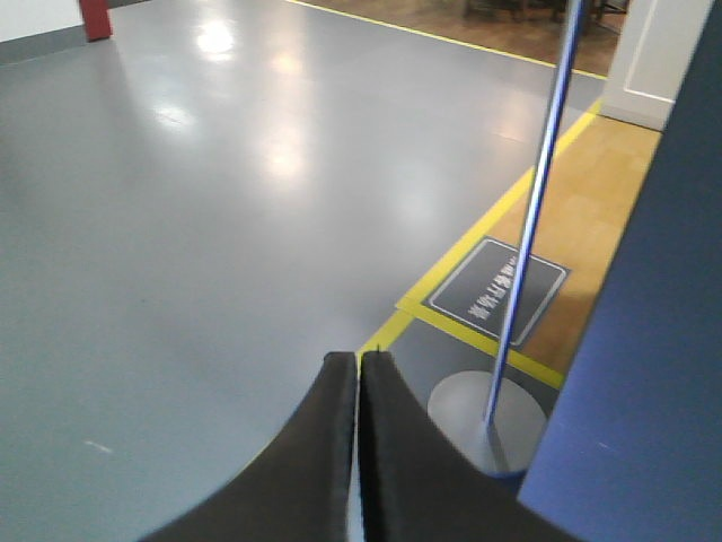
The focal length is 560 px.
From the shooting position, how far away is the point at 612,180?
226.4cm

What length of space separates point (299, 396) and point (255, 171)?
1138mm

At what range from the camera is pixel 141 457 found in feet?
3.935

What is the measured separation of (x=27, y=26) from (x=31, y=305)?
82.22 inches

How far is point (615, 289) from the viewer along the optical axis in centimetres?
54.4

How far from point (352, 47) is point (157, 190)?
6.191 feet

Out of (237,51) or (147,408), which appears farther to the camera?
(237,51)

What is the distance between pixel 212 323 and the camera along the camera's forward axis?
1.527 meters

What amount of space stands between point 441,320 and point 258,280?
55.8 cm

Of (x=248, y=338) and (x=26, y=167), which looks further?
(x=26, y=167)

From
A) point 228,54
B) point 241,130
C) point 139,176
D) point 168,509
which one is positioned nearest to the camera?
point 168,509

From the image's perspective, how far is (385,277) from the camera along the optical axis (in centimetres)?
171.1

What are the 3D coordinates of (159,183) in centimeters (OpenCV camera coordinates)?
(-77.6, -26.7, 210.4)

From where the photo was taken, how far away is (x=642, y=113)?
105.82 inches

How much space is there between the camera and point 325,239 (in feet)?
6.104

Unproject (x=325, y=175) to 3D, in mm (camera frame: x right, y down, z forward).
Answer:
(-158, -312, 2203)

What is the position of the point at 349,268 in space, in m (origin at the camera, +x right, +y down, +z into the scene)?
(-0.051, 0.044, 1.745)

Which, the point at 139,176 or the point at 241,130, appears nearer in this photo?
the point at 139,176

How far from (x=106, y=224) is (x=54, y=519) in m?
1.044

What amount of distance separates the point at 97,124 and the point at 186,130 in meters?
0.394

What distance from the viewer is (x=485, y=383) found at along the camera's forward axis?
1.374 meters

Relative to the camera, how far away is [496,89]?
118.64 inches

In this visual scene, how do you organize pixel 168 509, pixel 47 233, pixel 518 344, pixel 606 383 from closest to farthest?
1. pixel 606 383
2. pixel 168 509
3. pixel 518 344
4. pixel 47 233
